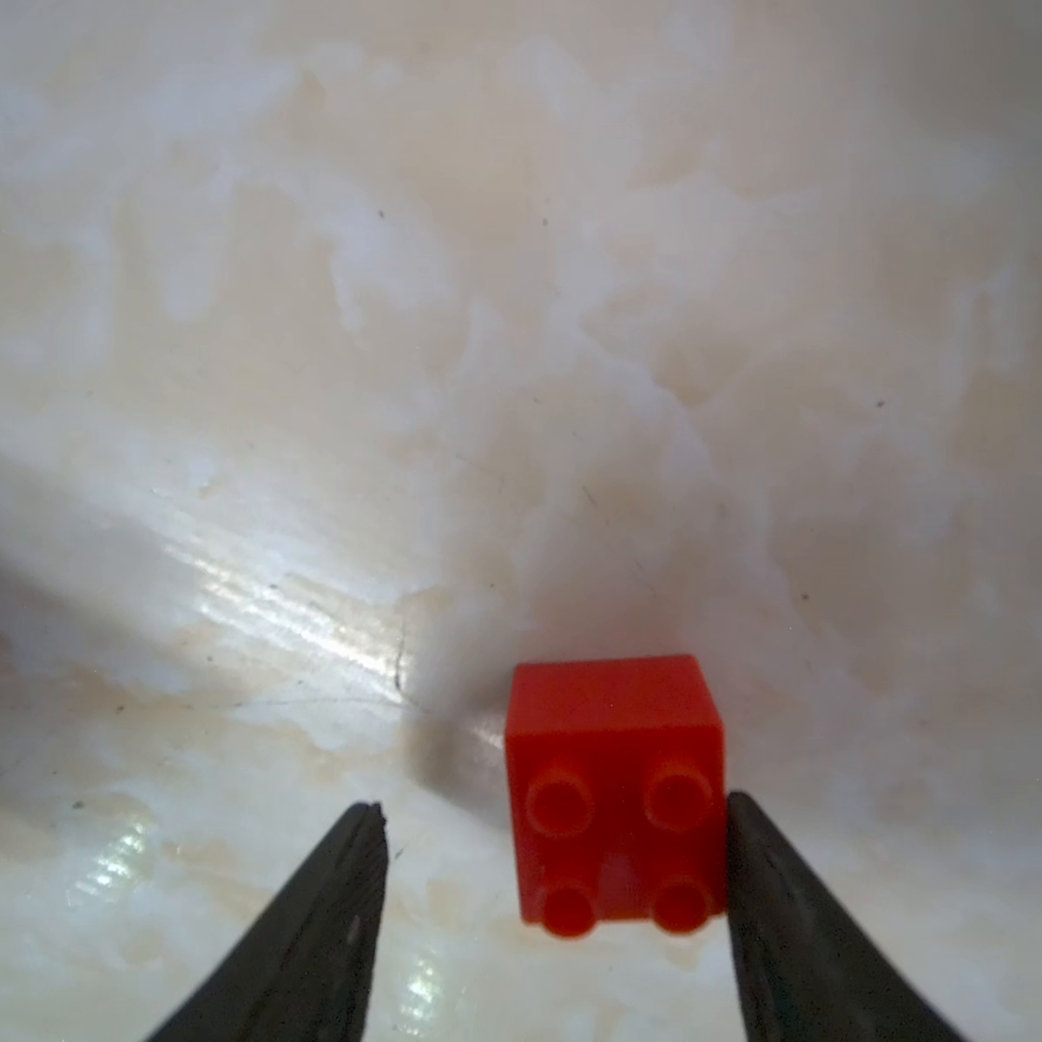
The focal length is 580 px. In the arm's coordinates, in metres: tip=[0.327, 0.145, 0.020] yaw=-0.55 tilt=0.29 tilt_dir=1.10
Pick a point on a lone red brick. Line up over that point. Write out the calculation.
Lone red brick: pixel (617, 794)
Spot straight below the gripper: (555, 838)
Error right in the picture ≈ 0.009 m
Error up in the picture ≈ 0.014 m
Picture right, in the arm's axes = (cos(yaw), sin(yaw)) = (cos(-0.55), sin(-0.55)) = (0.853, -0.523)
Picture up, in the arm's axes = (-sin(yaw), cos(yaw)) = (0.523, 0.853)
Move = error right * picture right + error up * picture up = 0.009 * (0.853, -0.523) + 0.014 * (0.523, 0.853) = (0.015, 0.007) m
Target = tip + move = (0.327, 0.145) + (0.015, 0.007) = (0.342, 0.152) m
Length of the move = sqrt(0.015^2 + 0.007^2) = 0.017 m
Lined up already (within 0.02 m)? 0.017 < 0.02, so yes
